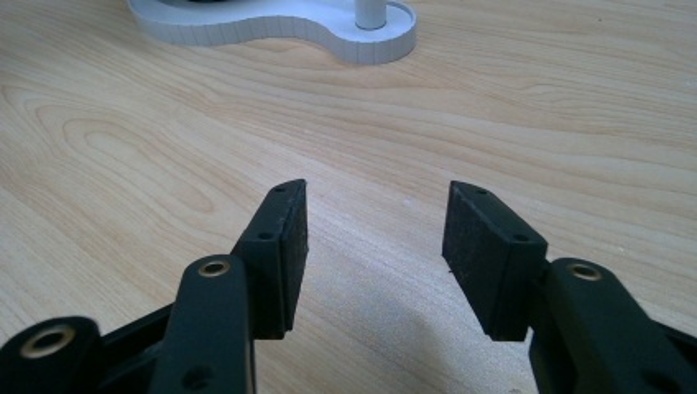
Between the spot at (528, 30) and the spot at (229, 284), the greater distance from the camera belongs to the spot at (528, 30).
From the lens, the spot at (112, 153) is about 188 mm away.
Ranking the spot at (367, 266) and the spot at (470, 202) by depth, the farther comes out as the spot at (367, 266).
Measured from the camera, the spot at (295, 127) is 192 mm away.
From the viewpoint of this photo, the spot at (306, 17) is 239 mm away.
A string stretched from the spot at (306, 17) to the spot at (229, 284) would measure 223 mm.
